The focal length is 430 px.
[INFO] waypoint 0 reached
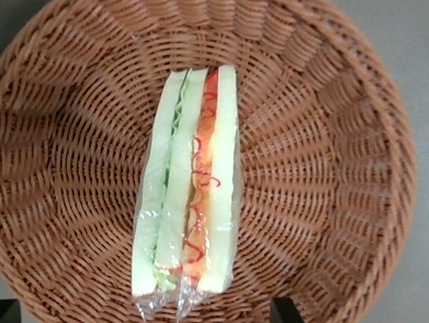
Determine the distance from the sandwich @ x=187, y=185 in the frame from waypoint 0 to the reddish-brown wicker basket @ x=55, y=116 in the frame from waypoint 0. That's roughly 136 millimetres.
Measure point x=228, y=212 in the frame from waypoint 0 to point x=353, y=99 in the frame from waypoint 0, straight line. Approximately 113 millimetres.
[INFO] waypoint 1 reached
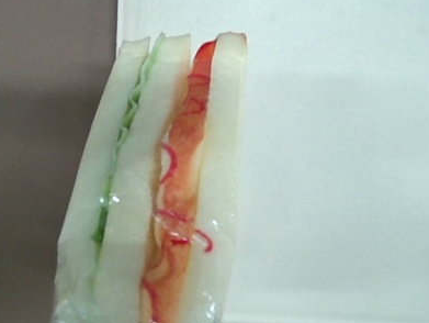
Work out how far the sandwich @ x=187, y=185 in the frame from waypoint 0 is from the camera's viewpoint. Around 235 millimetres.
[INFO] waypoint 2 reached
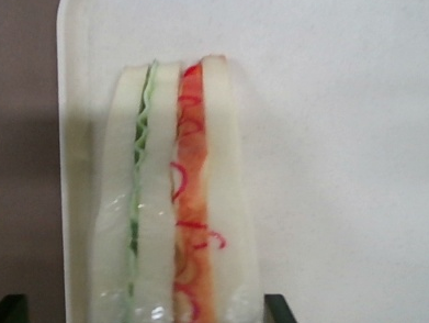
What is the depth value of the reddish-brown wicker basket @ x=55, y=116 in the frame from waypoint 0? Its depth is about 311 millimetres.
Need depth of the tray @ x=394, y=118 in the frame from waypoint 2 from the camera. The tray @ x=394, y=118 in the frame from waypoint 2 sits about 199 millimetres away.
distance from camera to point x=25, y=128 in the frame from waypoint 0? 293 millimetres or so.
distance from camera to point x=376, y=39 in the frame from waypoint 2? I'd say 192 millimetres.
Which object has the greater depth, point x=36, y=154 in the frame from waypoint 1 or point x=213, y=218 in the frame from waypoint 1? Point x=36, y=154 in the frame from waypoint 1, it's more distant.
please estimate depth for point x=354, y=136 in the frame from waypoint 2 Roughly 200 millimetres from the viewpoint.
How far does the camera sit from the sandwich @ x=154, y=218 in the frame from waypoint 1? The camera is 114 millimetres from the sandwich @ x=154, y=218 in the frame from waypoint 1.
